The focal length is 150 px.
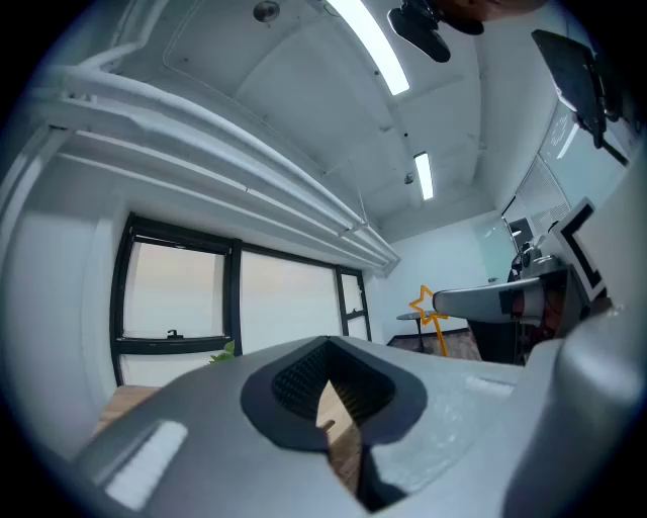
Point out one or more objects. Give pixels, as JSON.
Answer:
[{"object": "star stick", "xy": [431, 317]}]

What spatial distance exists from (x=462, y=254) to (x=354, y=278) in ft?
8.053

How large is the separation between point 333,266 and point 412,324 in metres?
2.356

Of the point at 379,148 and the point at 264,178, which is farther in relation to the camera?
the point at 379,148

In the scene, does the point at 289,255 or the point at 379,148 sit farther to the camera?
the point at 379,148

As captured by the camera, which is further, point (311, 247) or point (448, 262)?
point (448, 262)

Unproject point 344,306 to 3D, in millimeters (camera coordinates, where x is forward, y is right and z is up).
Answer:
(2315, 304, -726)

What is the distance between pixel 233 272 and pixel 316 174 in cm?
178.7

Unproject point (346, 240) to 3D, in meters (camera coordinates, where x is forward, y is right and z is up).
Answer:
(2.153, 0.307, 0.277)

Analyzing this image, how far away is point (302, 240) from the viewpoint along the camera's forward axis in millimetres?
1614

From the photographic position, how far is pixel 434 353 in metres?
1.955

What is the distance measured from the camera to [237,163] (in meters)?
0.786

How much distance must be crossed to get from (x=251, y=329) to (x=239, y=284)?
16.49 inches

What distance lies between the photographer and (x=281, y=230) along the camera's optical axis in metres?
1.415

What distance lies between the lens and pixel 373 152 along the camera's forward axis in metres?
2.052

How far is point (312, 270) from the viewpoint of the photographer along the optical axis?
209.4cm

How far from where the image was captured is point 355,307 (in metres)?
2.693

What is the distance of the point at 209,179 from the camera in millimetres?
847
